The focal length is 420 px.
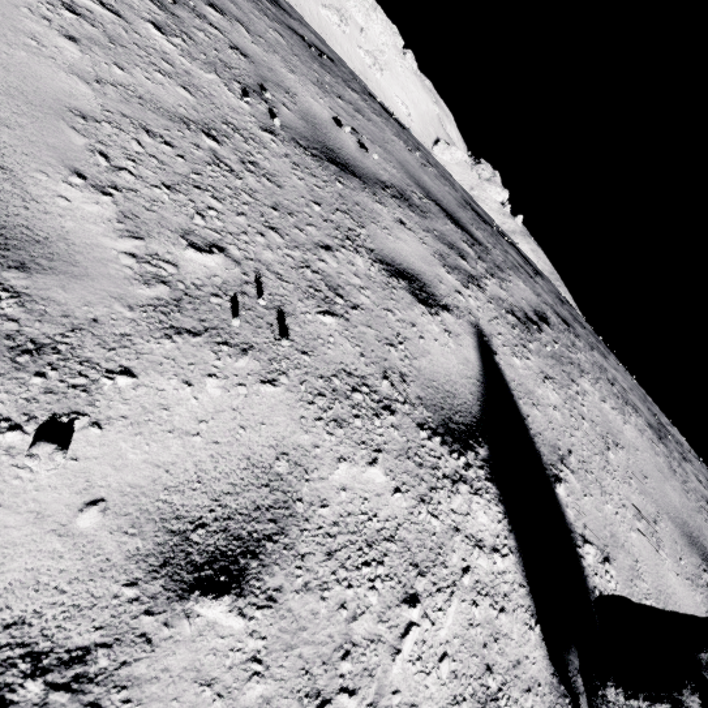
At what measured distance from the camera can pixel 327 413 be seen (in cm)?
158

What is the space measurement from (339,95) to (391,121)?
5.73 feet

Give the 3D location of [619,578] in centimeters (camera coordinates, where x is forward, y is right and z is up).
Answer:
(239, 156, -131)

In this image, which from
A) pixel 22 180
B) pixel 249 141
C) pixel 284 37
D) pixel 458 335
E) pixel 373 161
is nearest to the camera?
pixel 22 180

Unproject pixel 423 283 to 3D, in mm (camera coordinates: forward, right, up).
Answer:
(2852, 480, 482)

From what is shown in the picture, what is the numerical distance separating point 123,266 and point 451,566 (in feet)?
5.20

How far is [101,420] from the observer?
3.57ft

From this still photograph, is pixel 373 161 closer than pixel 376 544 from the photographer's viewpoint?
No

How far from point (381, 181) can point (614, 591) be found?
3.24 metres

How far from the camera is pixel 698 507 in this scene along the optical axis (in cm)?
454

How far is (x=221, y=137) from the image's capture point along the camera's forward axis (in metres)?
2.20

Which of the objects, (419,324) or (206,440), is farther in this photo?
(419,324)

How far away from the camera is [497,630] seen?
1596mm

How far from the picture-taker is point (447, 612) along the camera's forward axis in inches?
58.5

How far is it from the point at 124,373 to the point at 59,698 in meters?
0.71

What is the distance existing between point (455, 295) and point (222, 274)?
6.47 ft

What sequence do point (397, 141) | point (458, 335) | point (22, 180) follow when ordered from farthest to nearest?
point (397, 141)
point (458, 335)
point (22, 180)

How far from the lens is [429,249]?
131 inches

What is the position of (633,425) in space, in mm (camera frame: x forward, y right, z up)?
(4547, 3113, -800)

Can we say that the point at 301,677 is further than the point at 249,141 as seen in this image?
No

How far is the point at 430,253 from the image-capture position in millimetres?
3285

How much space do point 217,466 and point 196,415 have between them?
16 centimetres

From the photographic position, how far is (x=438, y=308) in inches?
110
